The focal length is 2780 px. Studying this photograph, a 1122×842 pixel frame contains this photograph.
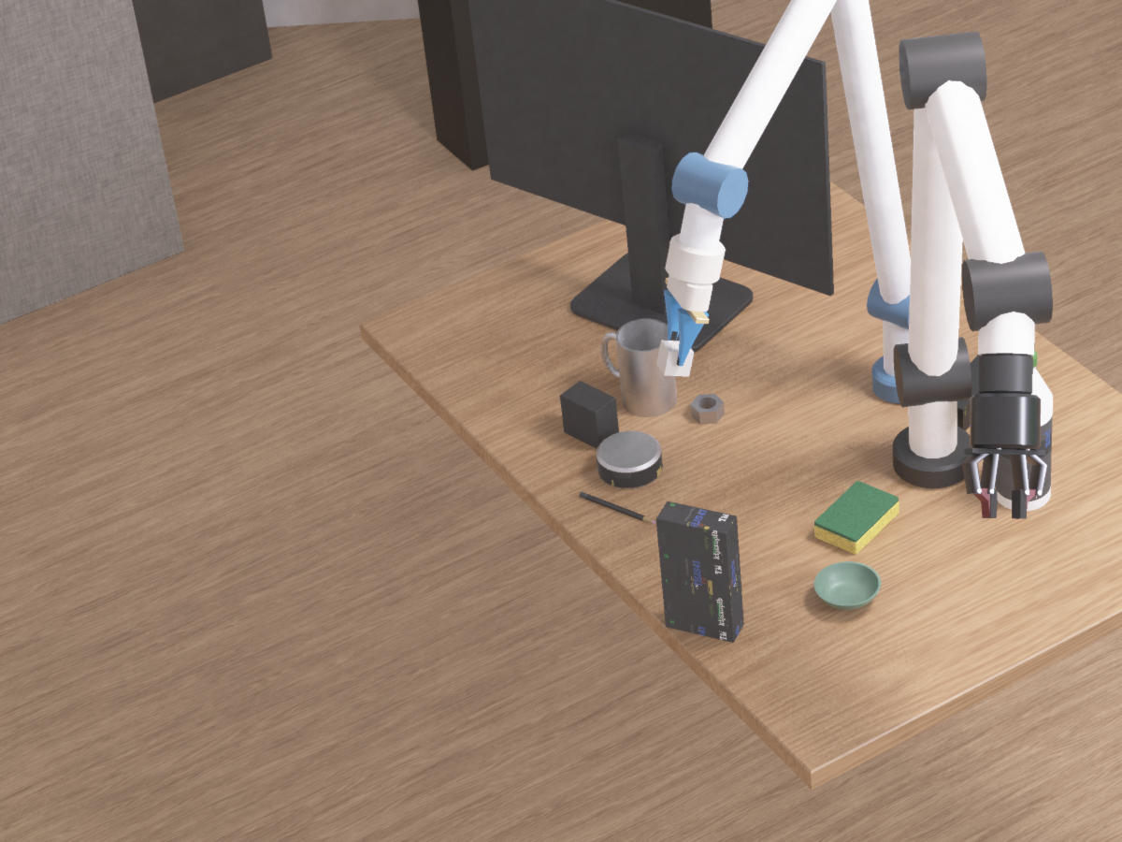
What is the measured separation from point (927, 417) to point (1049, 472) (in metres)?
0.166

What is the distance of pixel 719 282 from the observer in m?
3.921

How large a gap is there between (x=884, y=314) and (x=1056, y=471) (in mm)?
299

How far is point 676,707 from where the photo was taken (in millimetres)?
4543

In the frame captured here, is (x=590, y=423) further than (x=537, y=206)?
No

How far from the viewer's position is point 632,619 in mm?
4721

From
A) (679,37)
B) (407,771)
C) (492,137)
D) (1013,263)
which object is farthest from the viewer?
(407,771)

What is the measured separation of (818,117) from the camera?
3520mm

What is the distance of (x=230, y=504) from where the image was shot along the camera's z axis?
16.612ft

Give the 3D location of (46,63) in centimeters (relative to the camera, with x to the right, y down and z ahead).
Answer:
(-98.8, -68.7, 533.5)

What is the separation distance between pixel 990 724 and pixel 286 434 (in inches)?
58.96

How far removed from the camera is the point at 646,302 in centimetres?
388.0

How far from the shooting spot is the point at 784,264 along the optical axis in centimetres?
370.6

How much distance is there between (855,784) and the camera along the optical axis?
14.343ft

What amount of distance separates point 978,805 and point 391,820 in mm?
922

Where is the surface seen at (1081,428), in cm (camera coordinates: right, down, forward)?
(67.6, 0.9, 360.9)

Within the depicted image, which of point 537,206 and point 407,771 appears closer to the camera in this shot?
point 407,771

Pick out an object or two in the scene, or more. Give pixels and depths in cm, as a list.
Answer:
- box [588, 413]: 363.5 cm
- mug [640, 368]: 365.9 cm
